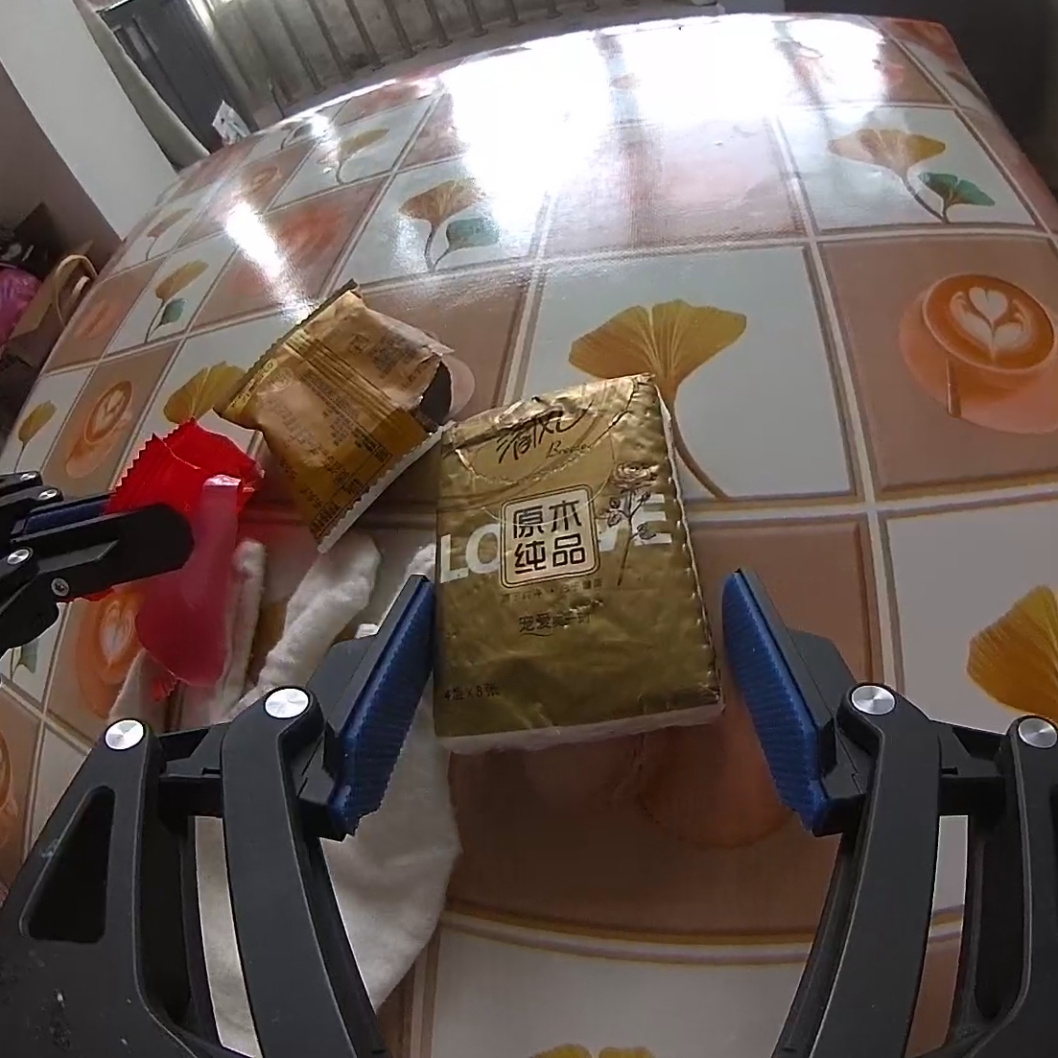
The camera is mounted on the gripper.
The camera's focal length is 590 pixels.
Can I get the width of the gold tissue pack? 48mm
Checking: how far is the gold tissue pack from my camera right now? 107mm
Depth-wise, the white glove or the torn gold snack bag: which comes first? the white glove
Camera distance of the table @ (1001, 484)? 120mm
